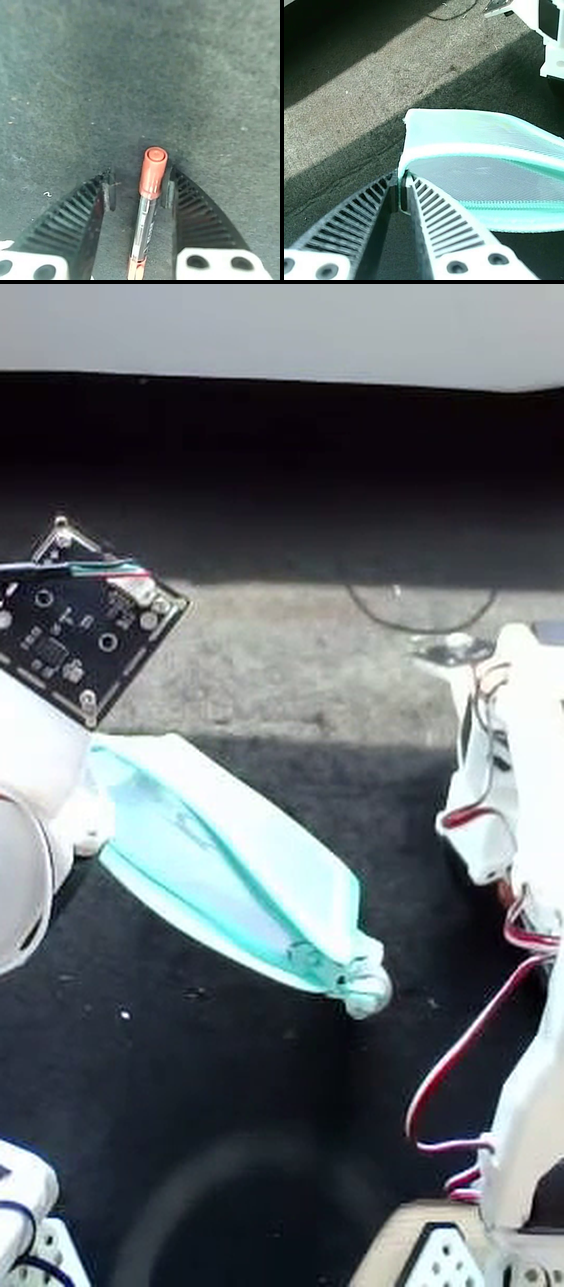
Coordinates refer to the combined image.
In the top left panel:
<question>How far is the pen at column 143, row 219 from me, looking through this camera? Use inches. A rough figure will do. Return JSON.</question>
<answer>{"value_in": 6}</answer>
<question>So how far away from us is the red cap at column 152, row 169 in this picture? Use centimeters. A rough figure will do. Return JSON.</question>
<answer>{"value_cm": 12}</answer>
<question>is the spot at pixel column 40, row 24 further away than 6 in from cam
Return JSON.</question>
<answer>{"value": false}</answer>
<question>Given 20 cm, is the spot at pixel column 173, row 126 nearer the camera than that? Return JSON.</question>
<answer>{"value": true}</answer>
